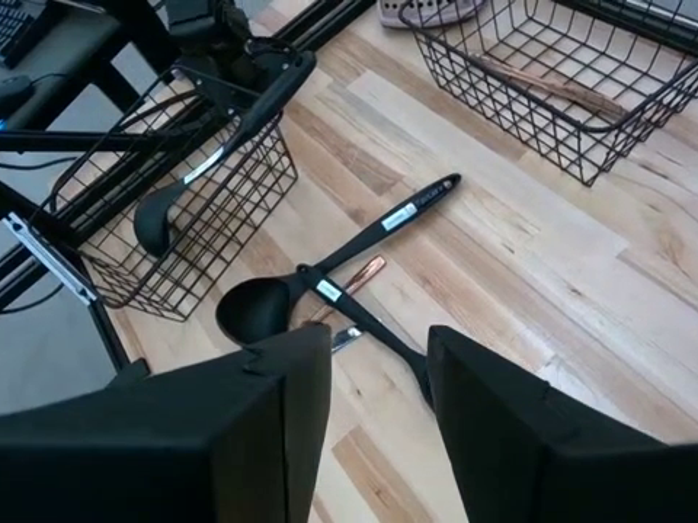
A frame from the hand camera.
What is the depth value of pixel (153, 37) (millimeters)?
887 millimeters
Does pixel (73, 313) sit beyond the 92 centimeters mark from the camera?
Yes
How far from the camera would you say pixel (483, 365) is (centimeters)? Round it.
8 centimeters
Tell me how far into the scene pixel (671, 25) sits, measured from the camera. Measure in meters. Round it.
0.54 meters
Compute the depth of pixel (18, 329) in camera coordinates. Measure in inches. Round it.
74 inches
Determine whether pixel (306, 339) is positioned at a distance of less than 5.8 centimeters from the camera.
No
